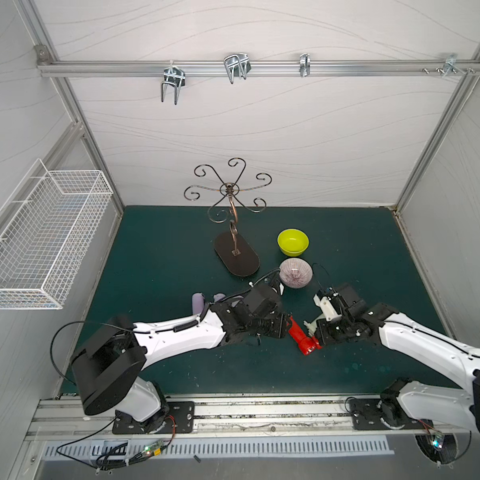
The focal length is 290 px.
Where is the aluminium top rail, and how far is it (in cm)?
(44, 68), 78.4 cm
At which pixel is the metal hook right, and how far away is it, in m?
(450, 64), 0.779 m
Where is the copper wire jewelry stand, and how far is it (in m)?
(229, 188), 0.838 m
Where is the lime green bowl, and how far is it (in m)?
(293, 242), 1.101 m
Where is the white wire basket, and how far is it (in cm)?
(30, 254), 69.7 cm
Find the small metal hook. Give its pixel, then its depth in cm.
(305, 68), 79.4 cm
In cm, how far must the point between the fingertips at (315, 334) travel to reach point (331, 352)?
7.0
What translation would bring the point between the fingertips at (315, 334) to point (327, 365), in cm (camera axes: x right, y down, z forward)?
3.3, 8.6, -0.8
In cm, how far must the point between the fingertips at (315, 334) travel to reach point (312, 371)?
10.0
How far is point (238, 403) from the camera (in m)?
0.782
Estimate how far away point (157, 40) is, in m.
0.791
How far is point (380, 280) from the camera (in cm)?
102.1
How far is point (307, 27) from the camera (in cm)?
76.6
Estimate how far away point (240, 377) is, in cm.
81.7
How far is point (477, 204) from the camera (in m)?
0.855
